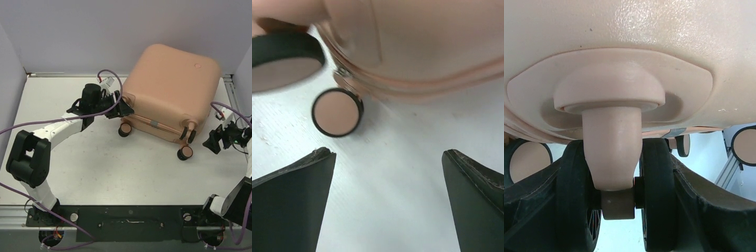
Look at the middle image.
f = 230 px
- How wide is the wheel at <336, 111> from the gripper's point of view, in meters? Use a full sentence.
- The real width of the wheel at <336, 111> is roughly 0.053 m.
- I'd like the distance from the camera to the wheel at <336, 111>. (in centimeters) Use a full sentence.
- The camera sees the wheel at <336, 111> at a depth of 24.0 cm.
